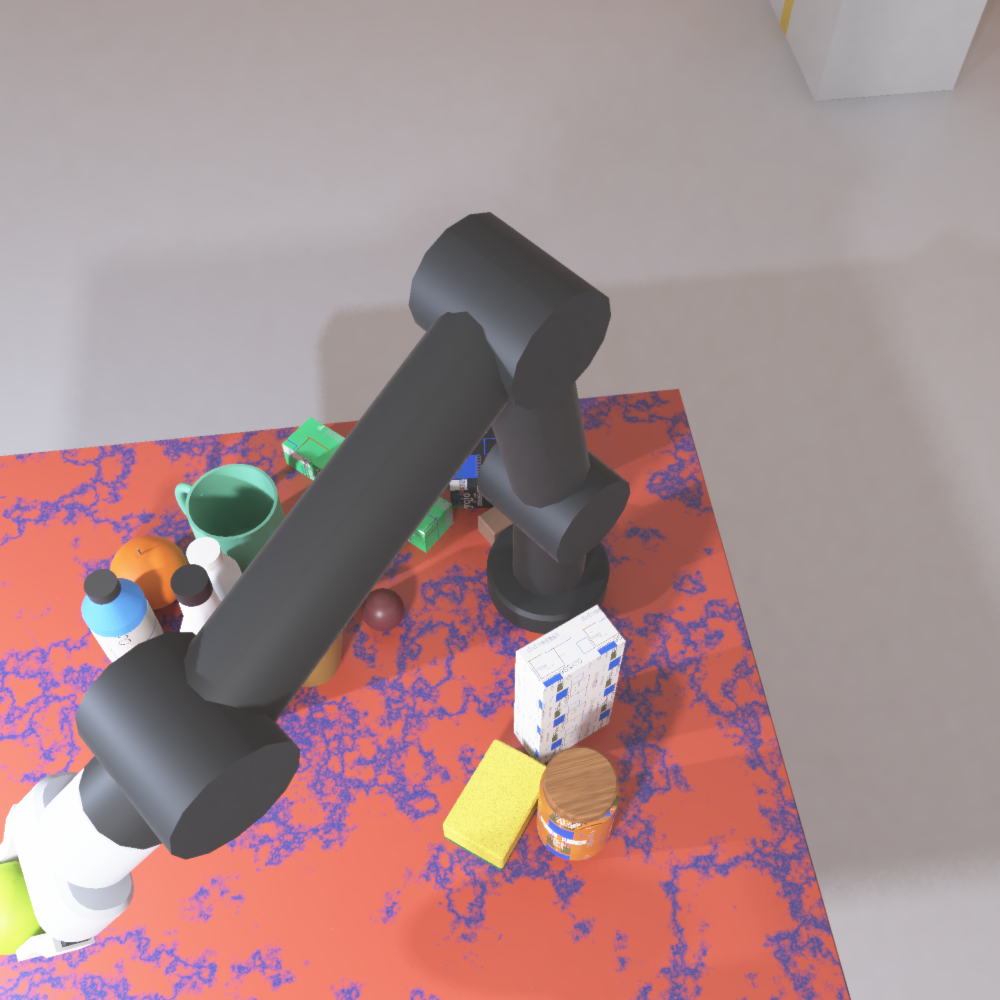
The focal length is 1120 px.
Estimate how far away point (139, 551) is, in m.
1.09
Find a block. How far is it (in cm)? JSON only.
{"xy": [492, 524], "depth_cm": 115.9}
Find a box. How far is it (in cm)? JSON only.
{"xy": [566, 684], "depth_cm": 92.2}
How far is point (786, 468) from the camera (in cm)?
208.6
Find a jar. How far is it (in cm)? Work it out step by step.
Location: (577, 803)
Endpoints: (538, 797), (615, 809)
Size in the image = √((615 − 538)² + (809 − 797)²) = 78 px
Real size ≈ 6.5 cm
Distance from the camera = focal length × real size / size in the image = 1120 × 6.5 / 78 = 93.3 cm
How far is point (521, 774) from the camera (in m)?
1.00
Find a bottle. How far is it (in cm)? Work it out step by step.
Location: (117, 613)
Endpoints: (88, 625), (143, 594)
Size in the image = √((143 − 88)² + (625 − 594)²) = 63 px
Real size ≈ 5.5 cm
Distance from the camera = focal length × real size / size in the image = 1120 × 5.5 / 63 = 97.8 cm
